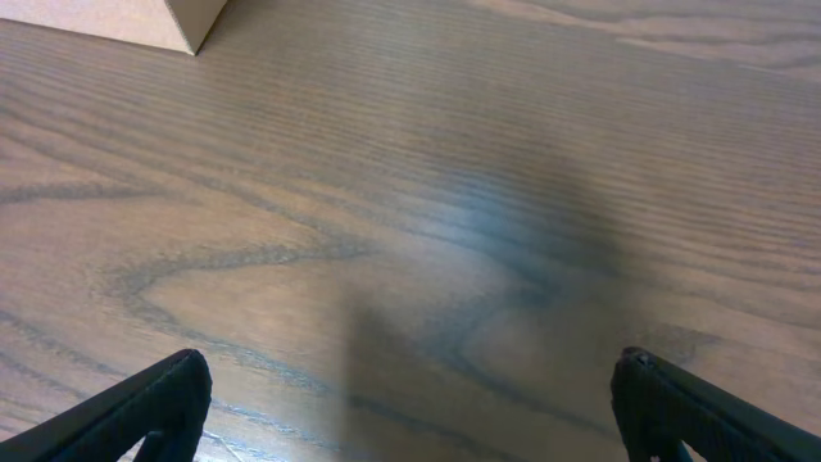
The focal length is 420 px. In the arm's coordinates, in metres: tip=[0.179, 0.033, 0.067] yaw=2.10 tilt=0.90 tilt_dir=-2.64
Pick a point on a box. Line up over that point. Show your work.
Box: pixel (143, 19)
Spot straight below the gripper: (397, 406)
Gap right in the image ~ -0.141 m
Gap up in the image ~ 0.185 m
Image right, in the arm's axes = (cos(yaw), sin(yaw)) = (cos(2.10), sin(2.10)) = (-0.505, 0.863)
Image up, in the arm's axes = (-sin(yaw), cos(yaw)) = (-0.863, -0.505)
Move = gap right * image right + gap up * image up = -0.141 * (-0.505, 0.863) + 0.185 * (-0.863, -0.505) = (-0.088, -0.215) m
New position = tip + move = (0.179, 0.033) + (-0.088, -0.215) = (0.091, -0.182) m
Distance to move = sqrt((-0.088)**2 + (-0.215)**2) = 0.232 m
Lined up before moving (within 0.02 m)? 0.232 >= 0.02, so no
